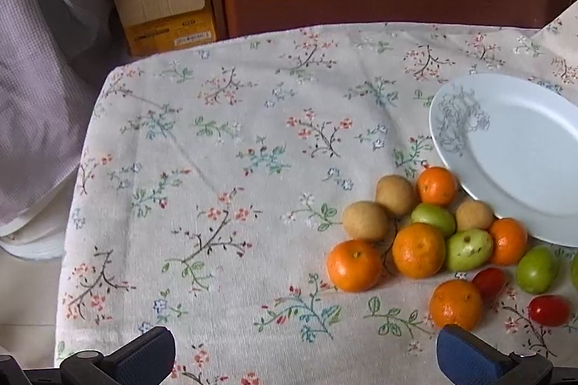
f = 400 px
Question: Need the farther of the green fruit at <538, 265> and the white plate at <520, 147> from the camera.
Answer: the white plate

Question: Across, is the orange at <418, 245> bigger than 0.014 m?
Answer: yes

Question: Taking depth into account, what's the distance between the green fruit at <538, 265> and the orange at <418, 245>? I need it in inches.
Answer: 3.3 in

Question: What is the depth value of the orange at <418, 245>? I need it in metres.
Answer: 0.238 m

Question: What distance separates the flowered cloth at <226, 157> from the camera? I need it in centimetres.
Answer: 31.3 cm

